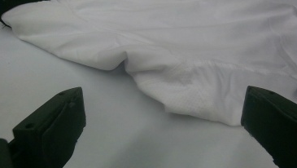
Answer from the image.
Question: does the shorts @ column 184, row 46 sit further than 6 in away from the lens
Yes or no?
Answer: Yes

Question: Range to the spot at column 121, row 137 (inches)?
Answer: 5.7 in

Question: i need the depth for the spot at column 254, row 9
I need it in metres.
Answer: 0.274 m

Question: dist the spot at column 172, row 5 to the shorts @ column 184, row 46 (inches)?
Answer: 3.9 in

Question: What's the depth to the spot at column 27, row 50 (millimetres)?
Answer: 205 mm

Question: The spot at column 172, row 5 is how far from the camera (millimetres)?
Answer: 275 mm

